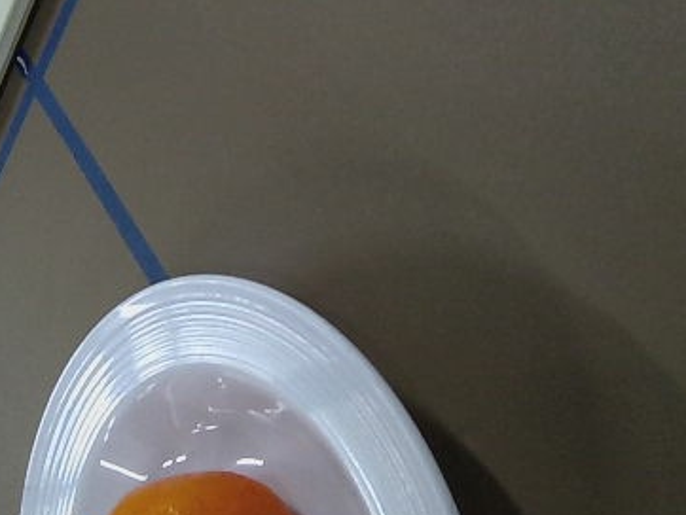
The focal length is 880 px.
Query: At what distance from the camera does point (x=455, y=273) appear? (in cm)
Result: 25.8 centimetres
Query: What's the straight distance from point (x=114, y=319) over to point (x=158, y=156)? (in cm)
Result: 8.3 centimetres
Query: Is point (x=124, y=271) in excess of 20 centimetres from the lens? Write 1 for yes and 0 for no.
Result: 1
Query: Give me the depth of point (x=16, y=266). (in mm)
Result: 430 millimetres
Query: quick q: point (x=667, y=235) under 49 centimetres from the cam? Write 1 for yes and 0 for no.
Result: 1
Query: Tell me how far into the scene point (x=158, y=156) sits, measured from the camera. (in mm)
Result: 358 millimetres
